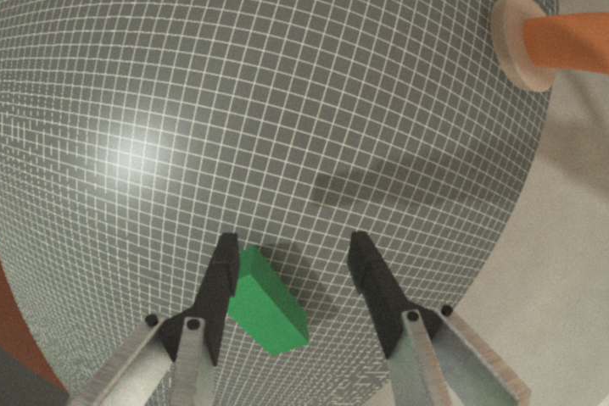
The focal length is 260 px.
- Before grasping the block near (x=266, y=306), should you move the gripper right? Yes or no?
= no
- Before grasping point (x=408, y=257), should you move the gripper right? Yes or no?
= yes
- Before grasping point (x=167, y=236), should you move the gripper right? Yes or no?
= no
- Before grasping point (x=212, y=21), should you move the gripper right? Yes or no?
= no
- how far ahead of the gripper tips is point (x=408, y=257) along its axis
Measure in centimetres. Number only.
= 6.0
- On the wrist camera, does the arm need to shift up or down to be pointed dead at the block near (x=266, y=306)?
= down
- Along the direction of approach, how far does the block near (x=266, y=306) lie ahead of the tips (centimetres)? Number only.
= 2.3
- vertical offset, wrist-cam image, gripper line to point (x=212, y=21)
Measure in centimetres.
= 12.8 up
